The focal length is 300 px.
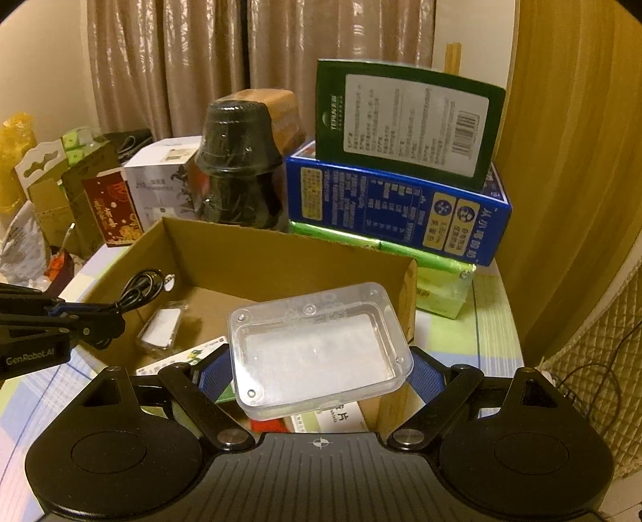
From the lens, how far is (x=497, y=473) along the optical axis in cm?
4.0

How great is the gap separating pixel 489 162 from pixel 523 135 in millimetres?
255

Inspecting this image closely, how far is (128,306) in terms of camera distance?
19.8 centimetres

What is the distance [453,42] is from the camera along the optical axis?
1.905 feet

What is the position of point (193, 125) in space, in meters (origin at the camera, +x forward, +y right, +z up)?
(1.318, -0.659, 0.782)

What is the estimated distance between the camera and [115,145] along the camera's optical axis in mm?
1119

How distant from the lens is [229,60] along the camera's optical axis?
108.3 cm

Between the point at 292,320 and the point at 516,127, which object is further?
the point at 516,127

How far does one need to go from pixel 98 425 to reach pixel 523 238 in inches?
27.64

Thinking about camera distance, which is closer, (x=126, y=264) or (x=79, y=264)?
(x=126, y=264)

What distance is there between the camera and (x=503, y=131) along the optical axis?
0.412m

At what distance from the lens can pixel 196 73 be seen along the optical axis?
1.123m

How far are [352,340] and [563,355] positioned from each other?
33.81 inches

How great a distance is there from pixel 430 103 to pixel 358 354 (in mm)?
270

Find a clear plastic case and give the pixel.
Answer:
(317,345)

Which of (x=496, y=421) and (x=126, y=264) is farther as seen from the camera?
(x=126, y=264)

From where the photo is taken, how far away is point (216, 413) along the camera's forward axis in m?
0.066

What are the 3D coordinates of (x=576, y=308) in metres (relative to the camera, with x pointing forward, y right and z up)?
(0.624, 0.731, -0.090)
